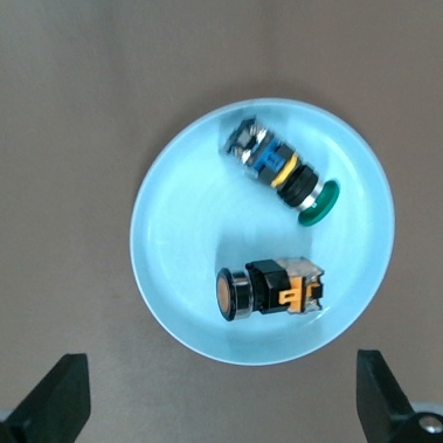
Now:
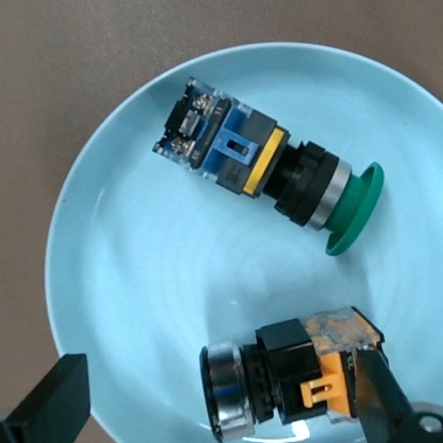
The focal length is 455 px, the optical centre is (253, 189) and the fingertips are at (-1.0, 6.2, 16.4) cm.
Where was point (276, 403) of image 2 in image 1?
[262, 302]
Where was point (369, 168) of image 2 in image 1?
[329, 183]
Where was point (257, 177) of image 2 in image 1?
[281, 180]
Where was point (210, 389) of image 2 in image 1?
[232, 289]
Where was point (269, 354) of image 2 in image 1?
[264, 275]
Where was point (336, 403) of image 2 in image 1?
[294, 304]
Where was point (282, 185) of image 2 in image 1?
[289, 185]
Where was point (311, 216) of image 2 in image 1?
[299, 205]
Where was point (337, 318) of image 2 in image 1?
[294, 261]
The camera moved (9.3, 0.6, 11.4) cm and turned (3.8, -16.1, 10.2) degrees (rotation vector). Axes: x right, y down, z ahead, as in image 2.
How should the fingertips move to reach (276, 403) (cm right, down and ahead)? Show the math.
Same point in image 1: (262, 302)
Lens distortion: small
Without the rotation = (262, 302) rotated by (-3.8, 16.1, -10.2) degrees = (420, 326)
Shift in x = 420 - 276 = 144 px
Pixels from centre = 420 - 253 = 167 px
Depth = (focal length * move right - pixels from centre * move ahead) / shift = (455 * 9.3 - 167 * 11.4) / 144 = (4231.5 - 1903.8) / 144 = 2327.7 / 144 = 16.2 cm
Right of the camera = (x - centre x) * depth / focal length = (276 - 253) * 16.2 / 455 = 0.8 cm
Down from the camera = (y - centre y) * depth / focal length = (403 - 189) * 16.2 / 455 = 7.6 cm
Offset = (right, down, depth) - fingertips = (0.8, 7.6, 16.2) - (-1.0, 6.2, 16.4) = (1.8, 1.4, -0.2) cm
Between the fingers? maybe
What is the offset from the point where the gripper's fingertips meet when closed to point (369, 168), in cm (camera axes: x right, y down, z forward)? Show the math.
Same point in image 1: (329, 183)
Lens distortion: small
Without the rotation = (329, 183) rotated by (-3.8, 16.1, -10.2) degrees = (470, 187)
Shift in x = 470 - 369 = 101 px
Pixels from centre = 470 - 253 = 217 px
Depth = (focal length * move right - pixels from centre * move ahead) / shift = (455 * 9.3 - 217 * 11.4) / 101 = (4231.5 - 2473.8) / 101 = 1757.7 / 101 = 17.4 cm
Right of the camera = (x - centre x) * depth / focal length = (369 - 253) * 17.4 / 455 = 4.4 cm
Down from the camera = (y - centre y) * depth / focal length = (168 - 189) * 17.4 / 455 = -0.8 cm
Offset = (right, down, depth) - fingertips = (4.4, -0.8, 17.4) - (-1.0, 6.2, 16.4) = (5.4, -7.0, 1.0) cm
Between the fingers? no
